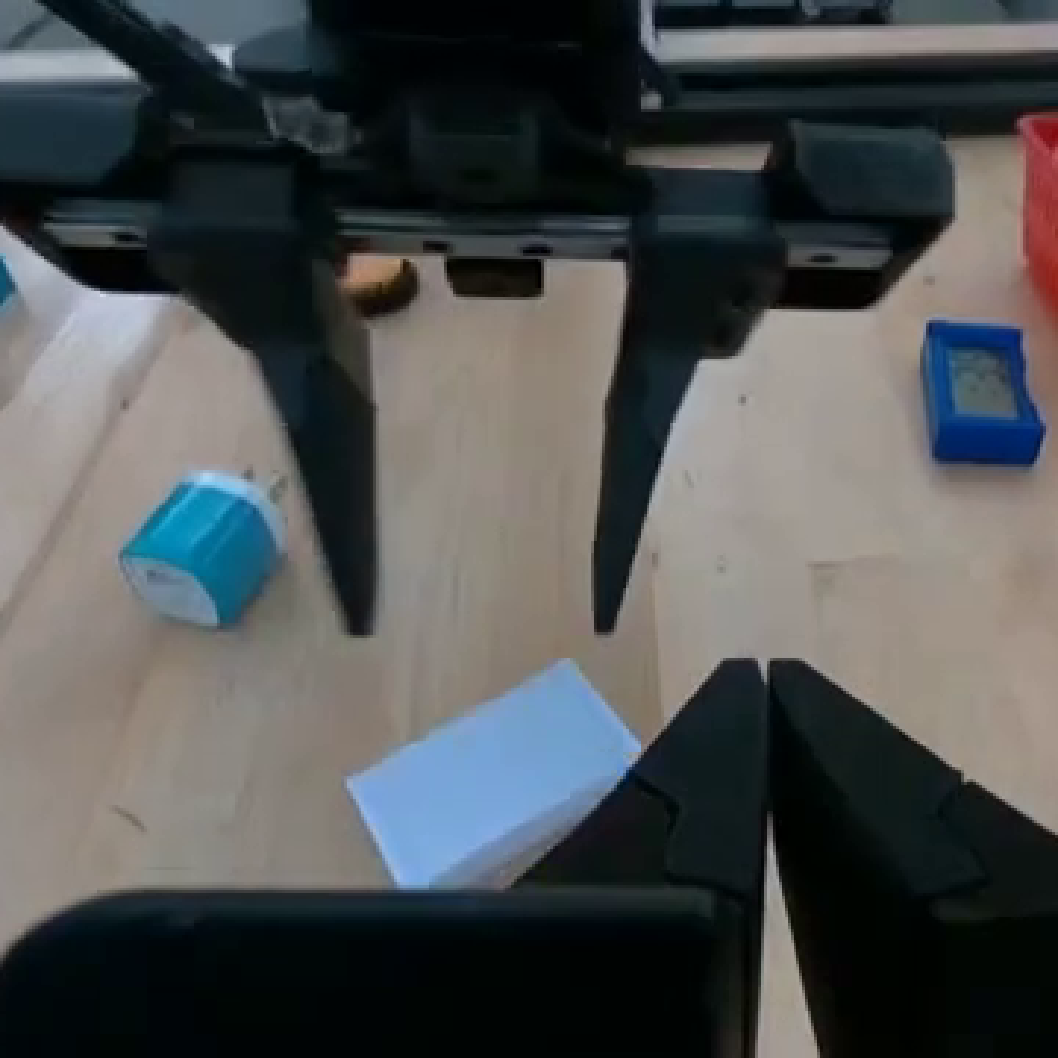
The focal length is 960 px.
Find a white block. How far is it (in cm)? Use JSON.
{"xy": [471, 797], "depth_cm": 21.7}
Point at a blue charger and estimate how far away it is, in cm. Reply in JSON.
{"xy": [980, 409], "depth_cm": 32.3}
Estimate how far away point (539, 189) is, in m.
0.189
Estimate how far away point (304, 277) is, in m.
0.174
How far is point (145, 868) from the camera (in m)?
0.221
